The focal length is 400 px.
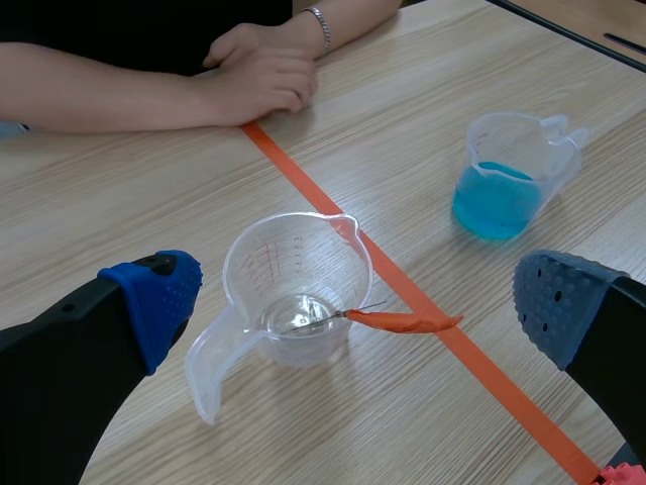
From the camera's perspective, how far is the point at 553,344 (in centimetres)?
9.4

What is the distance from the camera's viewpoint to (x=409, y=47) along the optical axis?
59.1cm

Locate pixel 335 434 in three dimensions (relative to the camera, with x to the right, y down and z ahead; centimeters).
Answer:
(0.7, 12.7, 27.3)

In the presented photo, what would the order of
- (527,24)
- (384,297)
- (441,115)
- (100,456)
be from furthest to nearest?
1. (527,24)
2. (441,115)
3. (384,297)
4. (100,456)

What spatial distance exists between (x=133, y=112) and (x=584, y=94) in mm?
574

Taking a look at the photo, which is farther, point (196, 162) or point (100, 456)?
point (196, 162)

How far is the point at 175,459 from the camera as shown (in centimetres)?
26.1

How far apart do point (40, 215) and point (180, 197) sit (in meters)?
0.133

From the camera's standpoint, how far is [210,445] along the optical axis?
0.874 feet

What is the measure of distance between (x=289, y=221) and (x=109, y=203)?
0.743 ft

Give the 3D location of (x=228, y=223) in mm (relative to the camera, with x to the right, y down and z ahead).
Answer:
(-93, -26, 382)

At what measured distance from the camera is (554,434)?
0.907ft

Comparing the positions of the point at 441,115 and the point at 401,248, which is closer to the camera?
the point at 401,248

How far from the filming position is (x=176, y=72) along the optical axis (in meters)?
0.558

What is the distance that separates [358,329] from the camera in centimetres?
31.9

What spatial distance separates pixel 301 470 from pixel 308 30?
20.37 inches

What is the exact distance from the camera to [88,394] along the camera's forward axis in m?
0.076

